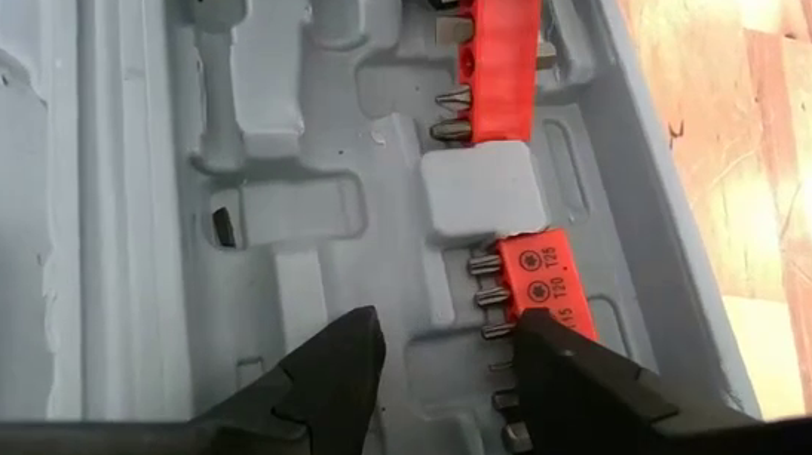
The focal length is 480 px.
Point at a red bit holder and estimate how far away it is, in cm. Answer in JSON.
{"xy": [501, 6], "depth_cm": 10.9}
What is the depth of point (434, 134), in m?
0.12
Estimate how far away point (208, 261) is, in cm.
9.9
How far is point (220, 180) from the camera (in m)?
0.10
